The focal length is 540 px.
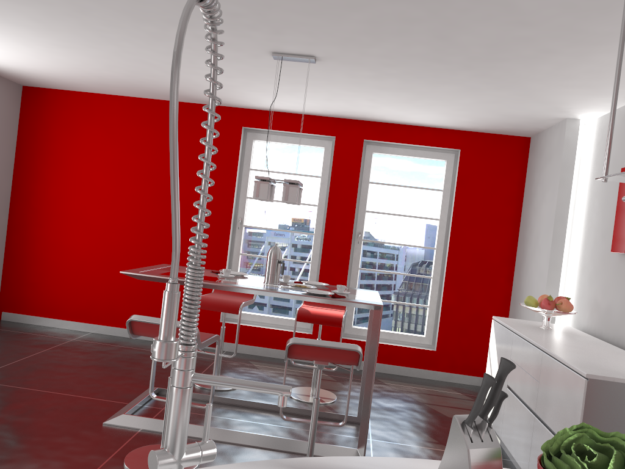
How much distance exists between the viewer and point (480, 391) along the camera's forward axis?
1132mm

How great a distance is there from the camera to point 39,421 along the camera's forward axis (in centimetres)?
344

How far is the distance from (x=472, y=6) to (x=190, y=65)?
2.46 meters

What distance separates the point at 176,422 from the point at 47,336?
5201 mm

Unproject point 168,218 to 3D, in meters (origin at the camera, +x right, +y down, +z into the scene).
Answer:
(-1.56, -0.17, 5.85)

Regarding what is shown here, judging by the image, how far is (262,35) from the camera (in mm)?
3445

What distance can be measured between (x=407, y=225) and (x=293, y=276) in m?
1.34

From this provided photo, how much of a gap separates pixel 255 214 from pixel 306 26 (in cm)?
294

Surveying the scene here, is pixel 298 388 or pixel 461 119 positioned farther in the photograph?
pixel 461 119

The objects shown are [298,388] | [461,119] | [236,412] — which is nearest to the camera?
[236,412]

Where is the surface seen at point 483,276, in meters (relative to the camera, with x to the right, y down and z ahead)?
(1.76, 0.44, 5.58)

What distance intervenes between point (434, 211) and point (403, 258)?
60cm

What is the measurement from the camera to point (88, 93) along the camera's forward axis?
19.4 ft

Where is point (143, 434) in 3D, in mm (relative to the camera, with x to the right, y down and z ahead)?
(-1073, 1266, 3428)

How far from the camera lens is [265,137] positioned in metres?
5.87

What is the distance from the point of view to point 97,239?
591 centimetres

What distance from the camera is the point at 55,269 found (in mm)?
5952

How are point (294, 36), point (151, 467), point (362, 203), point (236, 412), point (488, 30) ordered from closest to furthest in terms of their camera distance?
point (151, 467), point (488, 30), point (294, 36), point (236, 412), point (362, 203)

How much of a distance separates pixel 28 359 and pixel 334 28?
12.4 feet

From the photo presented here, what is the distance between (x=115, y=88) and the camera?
5.57 metres

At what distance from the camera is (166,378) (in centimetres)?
462

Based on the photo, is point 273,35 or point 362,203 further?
point 362,203

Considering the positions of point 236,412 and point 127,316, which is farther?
point 127,316
